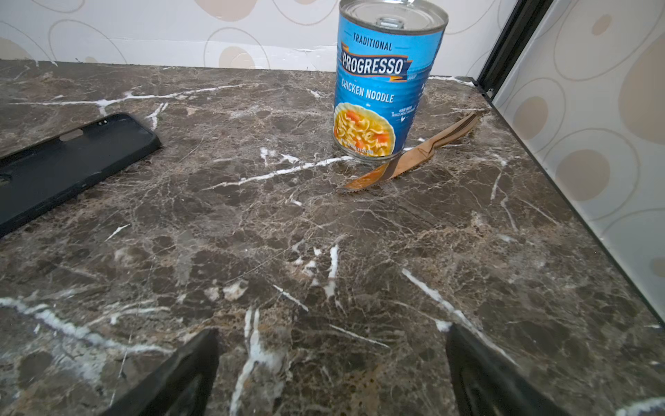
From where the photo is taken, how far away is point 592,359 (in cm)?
14.9

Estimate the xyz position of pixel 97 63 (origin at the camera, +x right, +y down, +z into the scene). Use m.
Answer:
(-0.333, -0.189, 0.328)

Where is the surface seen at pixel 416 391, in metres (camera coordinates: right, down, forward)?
(0.048, 0.100, 0.135)

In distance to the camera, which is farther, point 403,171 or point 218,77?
point 218,77

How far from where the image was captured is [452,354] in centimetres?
8.9

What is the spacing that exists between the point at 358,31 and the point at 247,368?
21.7 centimetres

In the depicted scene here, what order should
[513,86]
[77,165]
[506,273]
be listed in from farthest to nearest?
[513,86]
[77,165]
[506,273]

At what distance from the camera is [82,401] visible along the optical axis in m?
0.12

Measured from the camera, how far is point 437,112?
300 millimetres

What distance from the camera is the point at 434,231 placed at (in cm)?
19.8

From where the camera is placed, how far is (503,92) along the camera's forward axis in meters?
0.39

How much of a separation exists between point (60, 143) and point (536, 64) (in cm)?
58.4

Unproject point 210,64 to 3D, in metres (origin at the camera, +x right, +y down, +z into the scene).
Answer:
(-0.198, -0.216, 0.377)

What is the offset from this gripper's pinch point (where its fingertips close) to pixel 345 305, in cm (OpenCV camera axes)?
(1.0, 1.3, 6.5)

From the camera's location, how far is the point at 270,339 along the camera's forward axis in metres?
0.14

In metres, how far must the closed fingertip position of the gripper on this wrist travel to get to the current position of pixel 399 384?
0.07

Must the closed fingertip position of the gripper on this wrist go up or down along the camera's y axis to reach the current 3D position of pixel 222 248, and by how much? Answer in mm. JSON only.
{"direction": "up", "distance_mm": 21}

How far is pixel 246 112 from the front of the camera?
11.02 inches

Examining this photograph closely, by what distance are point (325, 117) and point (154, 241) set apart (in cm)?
20.8

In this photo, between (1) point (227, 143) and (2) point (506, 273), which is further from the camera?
(1) point (227, 143)

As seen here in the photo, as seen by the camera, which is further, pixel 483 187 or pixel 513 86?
pixel 513 86

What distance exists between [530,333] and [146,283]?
0.26 metres

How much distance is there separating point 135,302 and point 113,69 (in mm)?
336

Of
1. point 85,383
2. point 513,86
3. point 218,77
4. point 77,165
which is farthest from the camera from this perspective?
point 513,86

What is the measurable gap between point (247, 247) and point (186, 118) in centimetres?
18.4

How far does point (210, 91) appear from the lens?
0.30 meters

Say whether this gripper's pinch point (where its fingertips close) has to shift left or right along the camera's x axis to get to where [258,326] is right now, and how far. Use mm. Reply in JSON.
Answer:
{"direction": "left", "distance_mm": 46}
